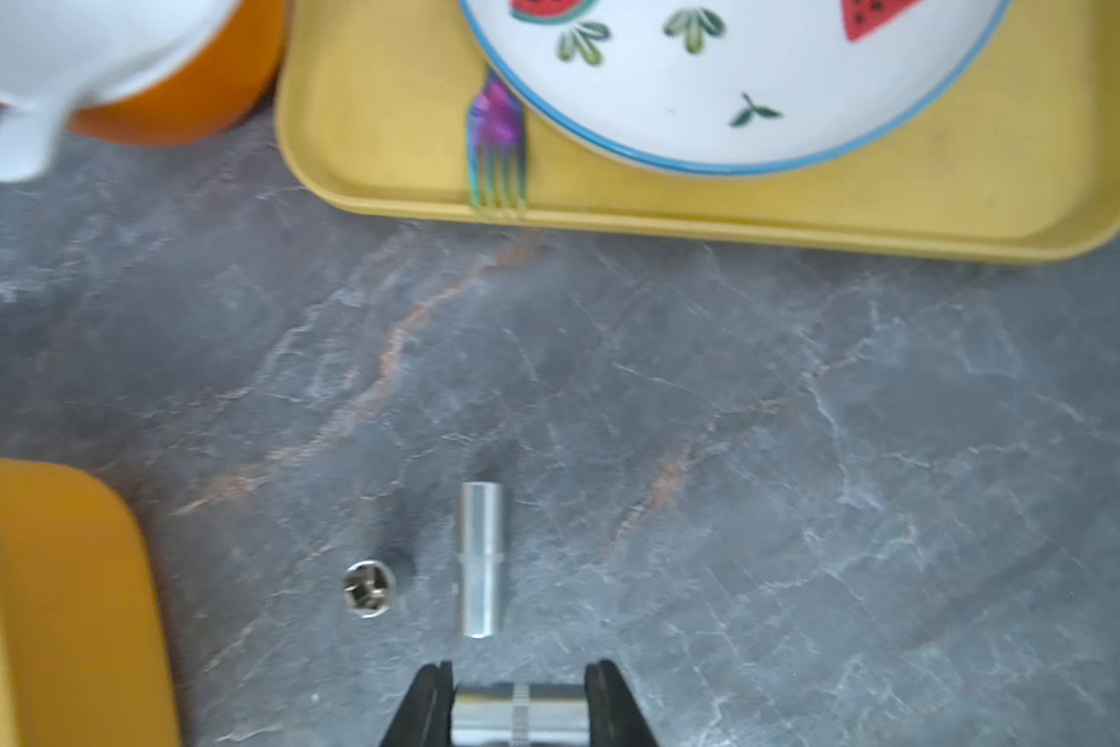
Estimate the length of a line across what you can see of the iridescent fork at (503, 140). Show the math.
Physical size ~ 2.3 cm
Opposite edges: (466, 140), (525, 140)
Apparent size = 525 - 466 = 59 px
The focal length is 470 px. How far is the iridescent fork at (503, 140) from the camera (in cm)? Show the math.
Distance from the camera = focal length * physical size / apparent size = 470 * 2.3 / 59 = 18.3 cm
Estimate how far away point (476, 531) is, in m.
0.160
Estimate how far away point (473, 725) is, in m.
0.082
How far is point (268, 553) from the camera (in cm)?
17.7
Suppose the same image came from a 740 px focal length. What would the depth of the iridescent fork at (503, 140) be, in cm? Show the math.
Distance from the camera = focal length * physical size / apparent size = 740 * 2.3 / 59 = 28.8 cm
